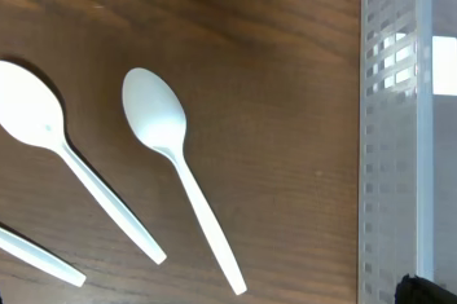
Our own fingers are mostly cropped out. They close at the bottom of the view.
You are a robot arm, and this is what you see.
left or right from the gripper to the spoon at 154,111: left
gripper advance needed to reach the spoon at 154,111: 0.198 metres
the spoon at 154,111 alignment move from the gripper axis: left by 0.026 metres, then down by 0.030 metres
